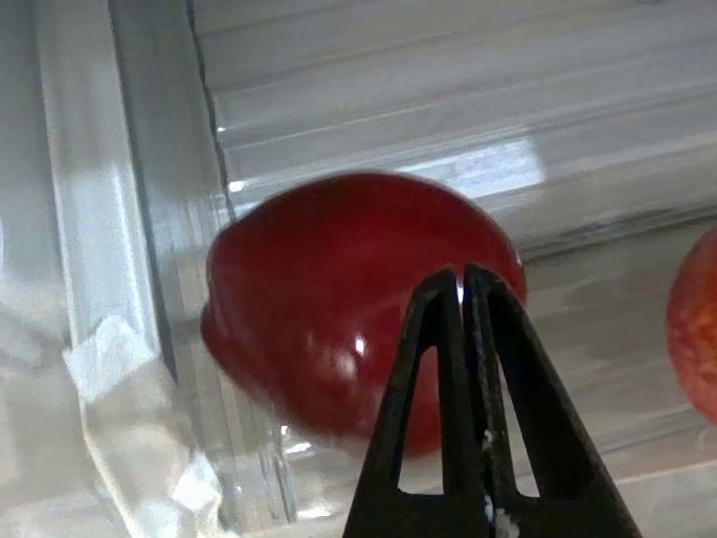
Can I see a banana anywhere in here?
No, no banana in view
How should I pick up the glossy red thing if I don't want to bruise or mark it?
Gently, with a light grip
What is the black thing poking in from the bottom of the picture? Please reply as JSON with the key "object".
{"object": "robot gripper"}
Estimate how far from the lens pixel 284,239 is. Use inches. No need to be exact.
roughly 7 inches
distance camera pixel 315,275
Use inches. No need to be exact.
roughly 6 inches
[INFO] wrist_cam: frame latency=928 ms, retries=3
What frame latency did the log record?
928 ms
